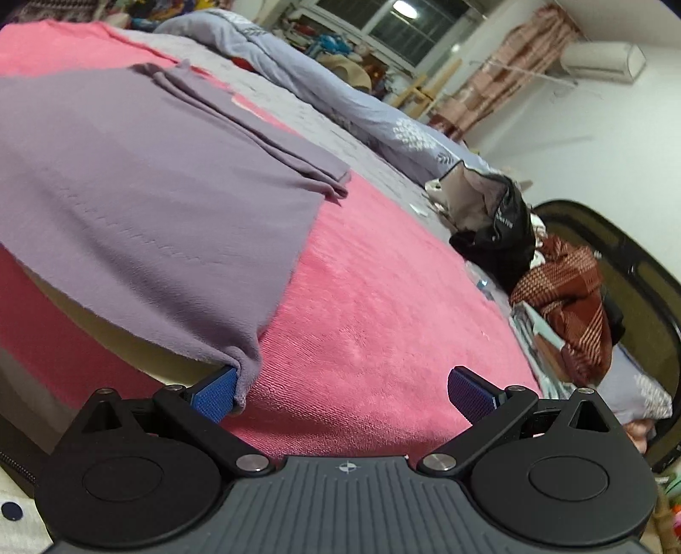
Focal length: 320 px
the spot at [378, 30] camera distance:
2335 millimeters
the spot at [388, 168] camera distance:
1011 millimeters
the spot at [216, 168] camera distance:
238 millimeters
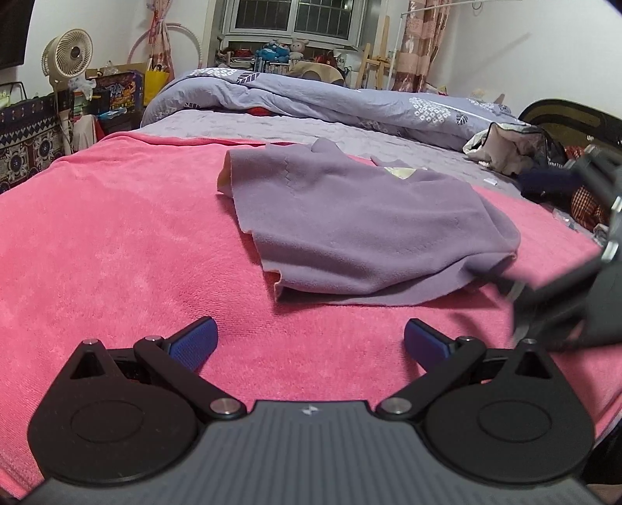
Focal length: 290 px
the spot at [450, 316] camera distance:
174 millimeters
the spot at [426, 479] camera distance:
38 millimeters
the spot at [95, 97] camera distance:
1147 millimeters
